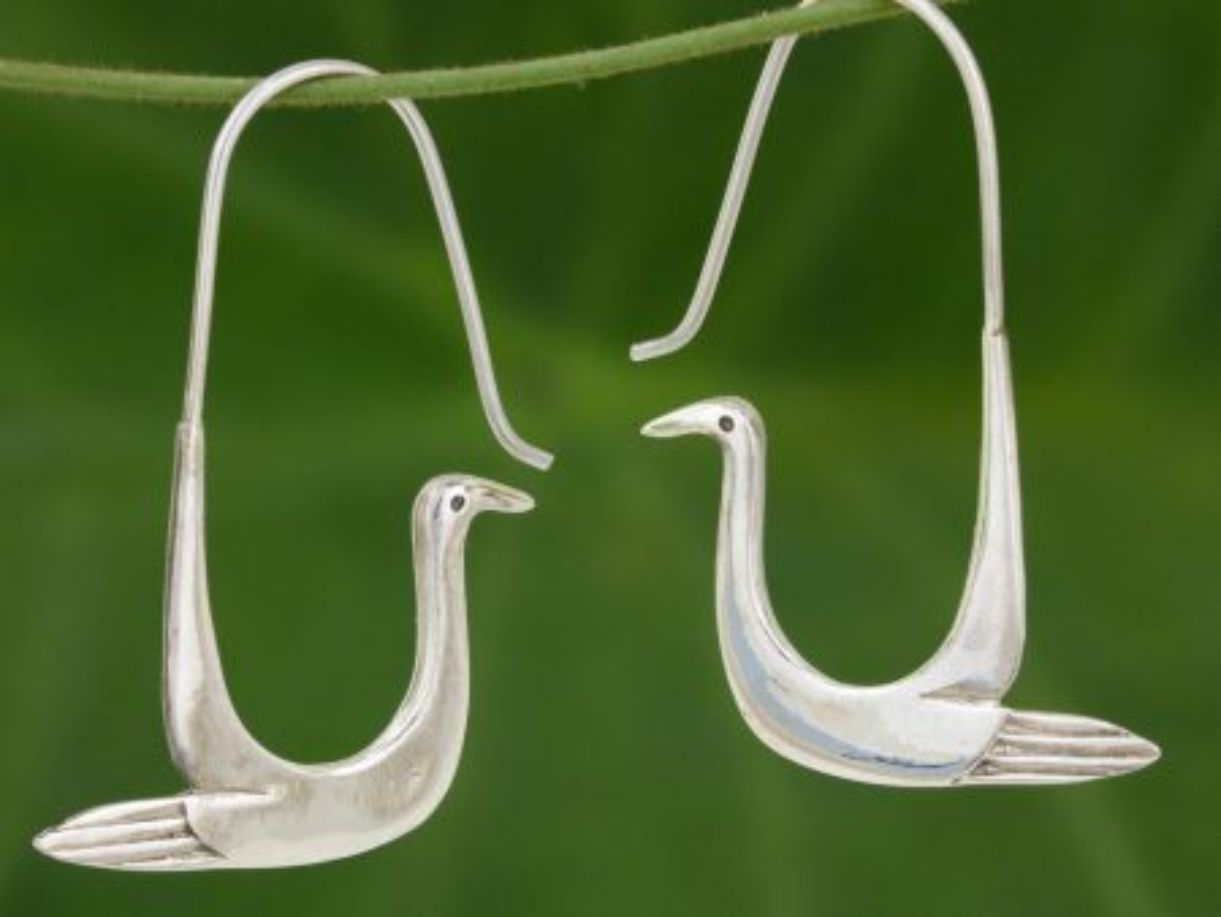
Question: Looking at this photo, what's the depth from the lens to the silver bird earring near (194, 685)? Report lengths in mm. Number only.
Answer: 179

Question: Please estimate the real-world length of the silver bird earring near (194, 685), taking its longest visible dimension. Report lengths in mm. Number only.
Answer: 40

